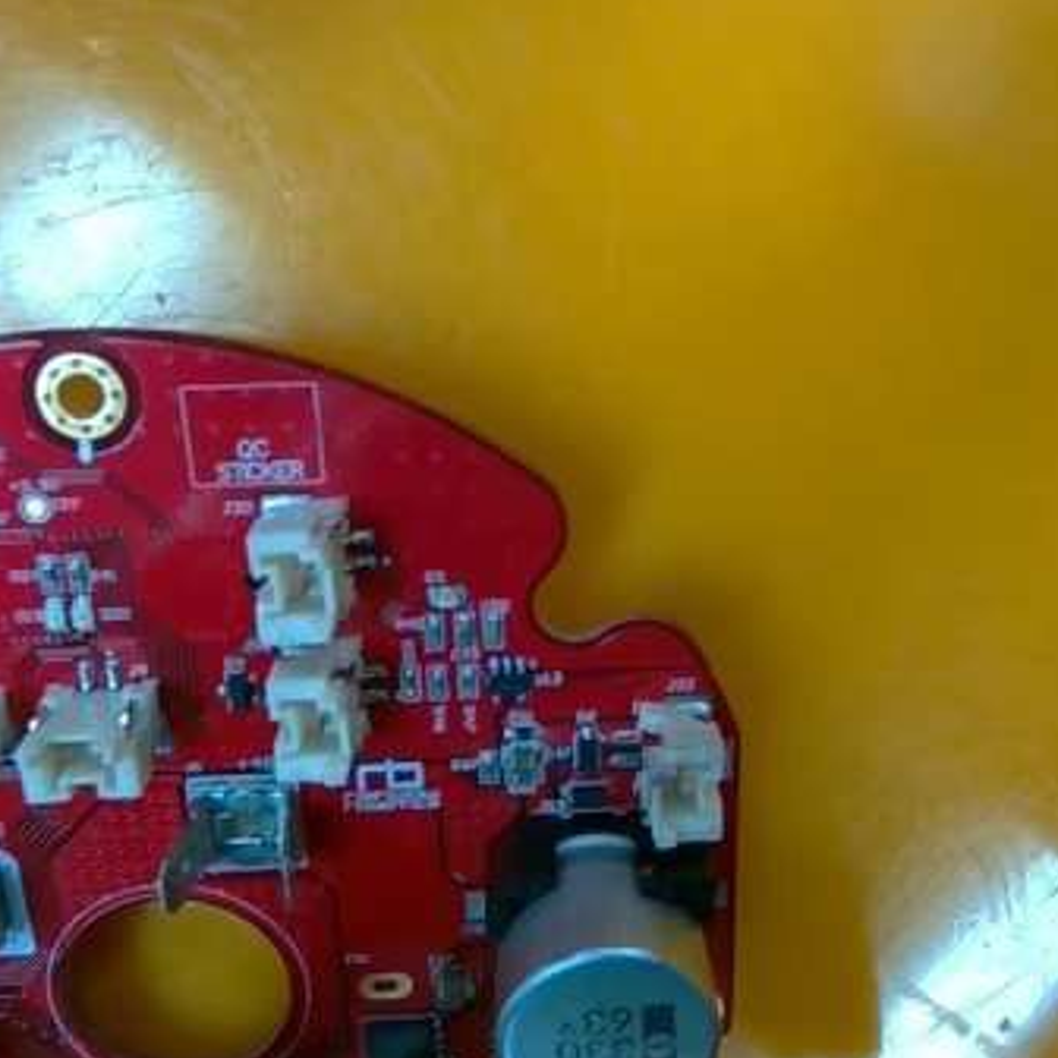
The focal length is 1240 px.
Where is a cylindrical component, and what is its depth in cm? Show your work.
Position in the image: (596, 999)
Opposite edges: (499, 982), (710, 982)
Size in the image = 710 - 499 = 211 px
Physical size: about 1.5 cm
Distance from the camera = focal length * physical size / size in the image = 1240 * 1.5 / 211 = 8.8 cm
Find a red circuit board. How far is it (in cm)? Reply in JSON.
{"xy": [398, 873], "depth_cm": 9.9}
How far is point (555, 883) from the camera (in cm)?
9.2
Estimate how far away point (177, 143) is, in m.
0.10
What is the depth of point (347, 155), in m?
0.10
